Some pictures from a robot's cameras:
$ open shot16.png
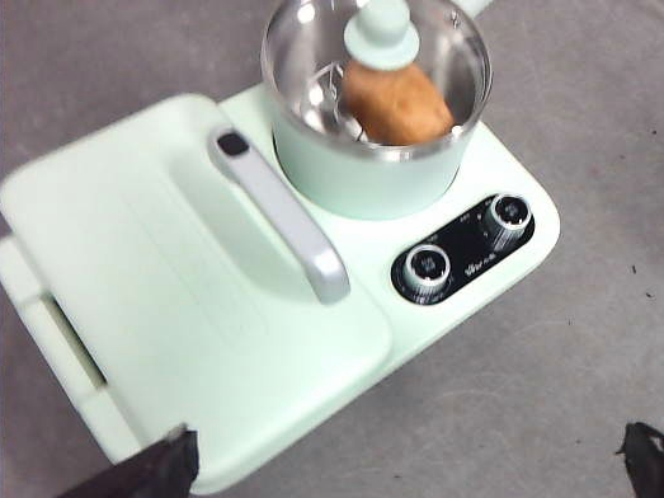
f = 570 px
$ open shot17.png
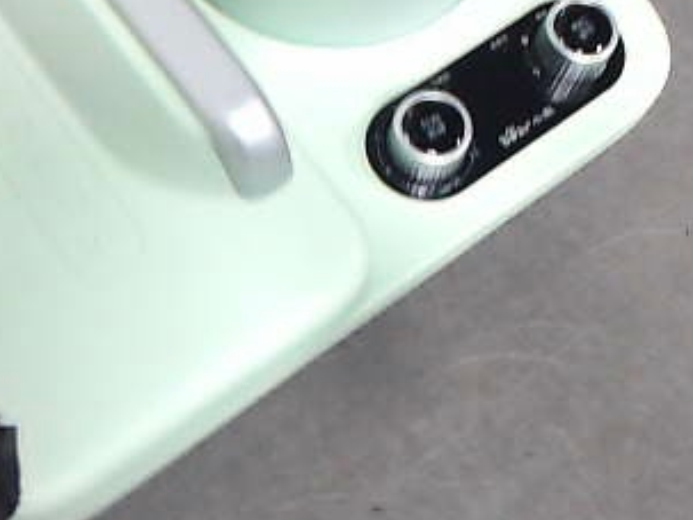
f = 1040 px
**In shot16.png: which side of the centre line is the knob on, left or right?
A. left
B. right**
B

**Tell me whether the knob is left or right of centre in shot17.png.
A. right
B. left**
A

